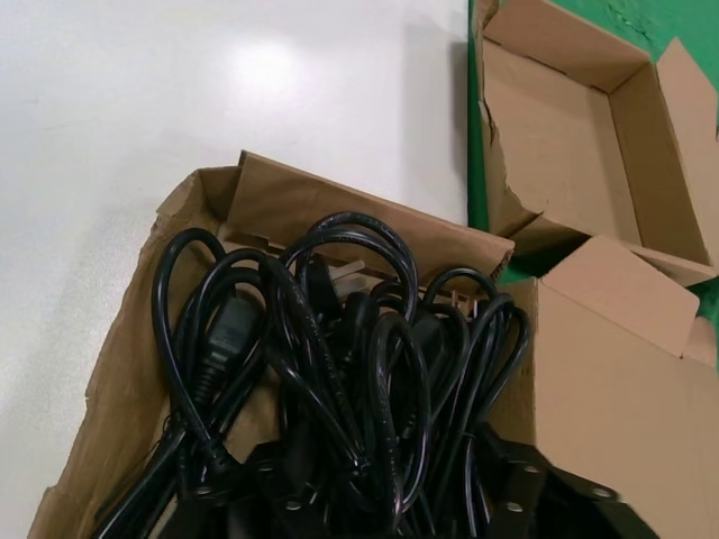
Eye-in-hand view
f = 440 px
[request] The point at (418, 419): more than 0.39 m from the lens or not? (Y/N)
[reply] N
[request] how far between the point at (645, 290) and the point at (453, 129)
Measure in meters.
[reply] 0.197 m
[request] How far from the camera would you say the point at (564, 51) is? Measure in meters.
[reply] It's 0.436 m away.
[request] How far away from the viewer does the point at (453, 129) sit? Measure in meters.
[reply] I'd say 0.380 m.
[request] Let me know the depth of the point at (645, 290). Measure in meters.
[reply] The depth is 0.319 m.
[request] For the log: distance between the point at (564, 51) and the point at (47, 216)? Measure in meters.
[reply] About 0.465 m.
